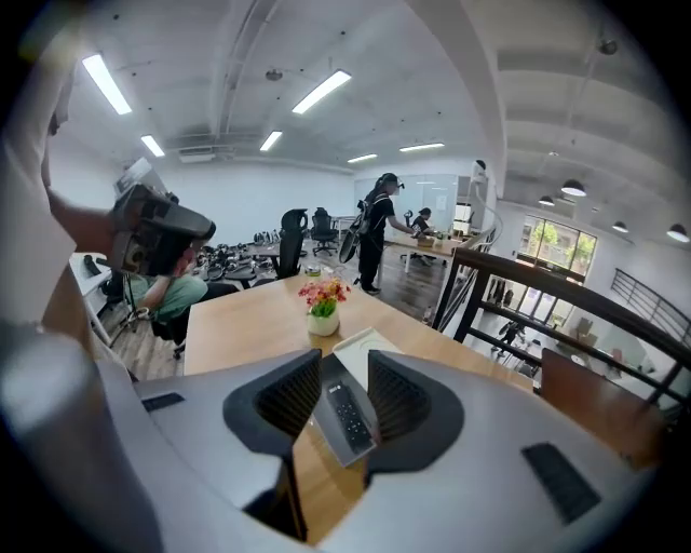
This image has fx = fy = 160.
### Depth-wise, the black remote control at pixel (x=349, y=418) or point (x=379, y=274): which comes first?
black remote control at pixel (x=349, y=418)

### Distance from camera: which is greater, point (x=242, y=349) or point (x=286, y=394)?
point (x=242, y=349)

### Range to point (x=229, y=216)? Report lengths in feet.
13.3

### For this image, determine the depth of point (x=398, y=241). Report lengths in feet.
6.5

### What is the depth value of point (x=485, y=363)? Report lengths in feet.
1.3

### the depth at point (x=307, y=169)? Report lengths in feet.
16.7

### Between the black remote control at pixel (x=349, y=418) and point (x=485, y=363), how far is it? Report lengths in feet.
1.5

